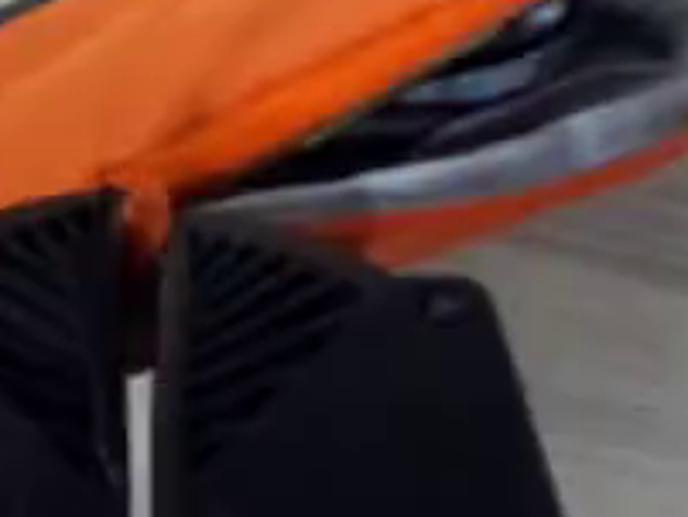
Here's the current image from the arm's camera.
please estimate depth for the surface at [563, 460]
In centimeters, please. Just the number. 32.6
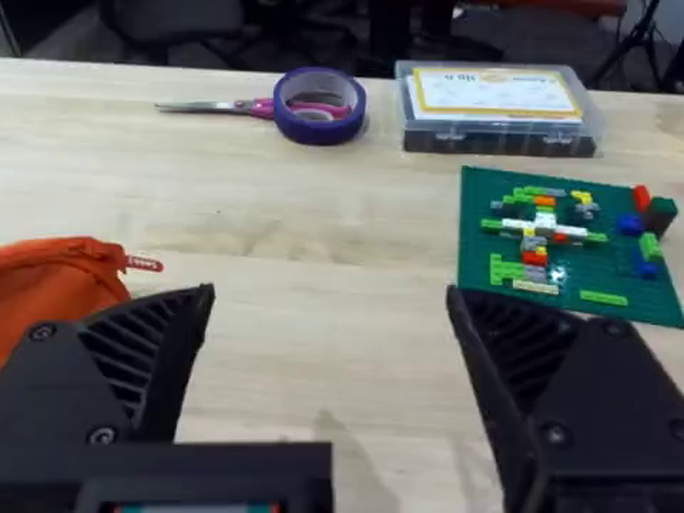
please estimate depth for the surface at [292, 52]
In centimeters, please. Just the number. 237.0
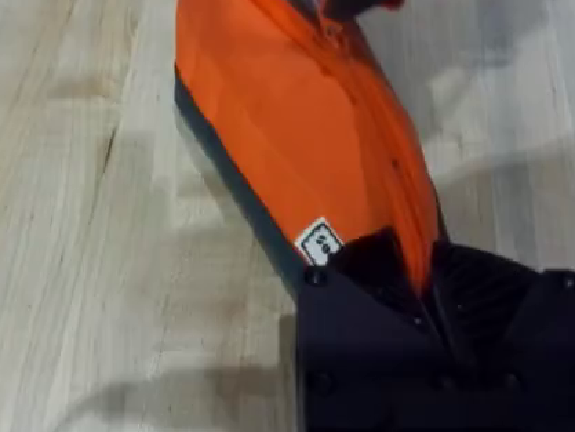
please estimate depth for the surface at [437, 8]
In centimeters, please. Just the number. 35.1
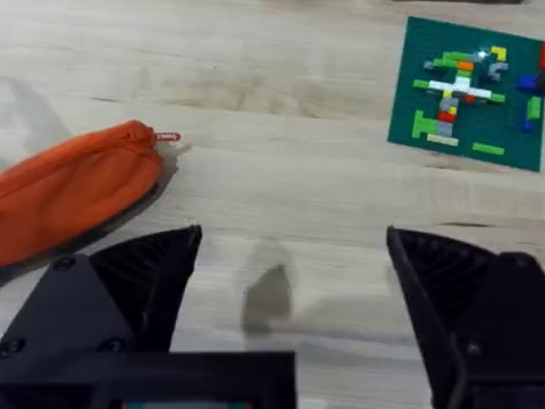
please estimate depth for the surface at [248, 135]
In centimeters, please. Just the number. 45.0
